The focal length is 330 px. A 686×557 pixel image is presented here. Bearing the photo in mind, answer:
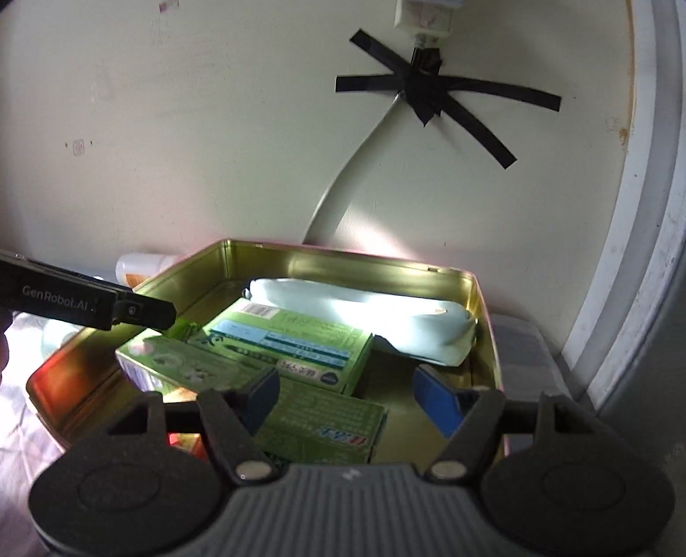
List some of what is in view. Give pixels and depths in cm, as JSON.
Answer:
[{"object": "gold metal tin", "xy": [486, 328], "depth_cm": 23.7}, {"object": "white pill bottle", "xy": [142, 268], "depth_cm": 38.2}, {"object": "pale blue pouch", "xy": [356, 308], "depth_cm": 26.9}]

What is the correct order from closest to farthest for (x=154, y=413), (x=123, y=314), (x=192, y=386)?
(x=154, y=413) < (x=123, y=314) < (x=192, y=386)

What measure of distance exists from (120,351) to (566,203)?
451 millimetres

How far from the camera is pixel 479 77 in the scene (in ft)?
0.86

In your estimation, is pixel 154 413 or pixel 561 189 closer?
pixel 154 413

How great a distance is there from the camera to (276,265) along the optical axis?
0.39 m

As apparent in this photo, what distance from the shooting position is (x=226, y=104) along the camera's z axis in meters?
0.32

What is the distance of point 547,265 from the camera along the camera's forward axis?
1.106ft

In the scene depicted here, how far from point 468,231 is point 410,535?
340mm

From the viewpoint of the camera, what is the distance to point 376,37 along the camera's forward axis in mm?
261

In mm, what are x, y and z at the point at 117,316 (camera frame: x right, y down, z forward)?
(-115, 18, 138)

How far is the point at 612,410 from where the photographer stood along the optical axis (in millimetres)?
296

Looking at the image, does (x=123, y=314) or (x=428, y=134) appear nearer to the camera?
(x=123, y=314)

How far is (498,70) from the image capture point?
0.831 feet

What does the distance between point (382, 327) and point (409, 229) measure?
0.14 meters

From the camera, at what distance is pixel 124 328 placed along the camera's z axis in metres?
0.25

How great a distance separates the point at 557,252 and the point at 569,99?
18.1 cm

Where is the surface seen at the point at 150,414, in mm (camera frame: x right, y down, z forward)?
(-52, 36, 72)
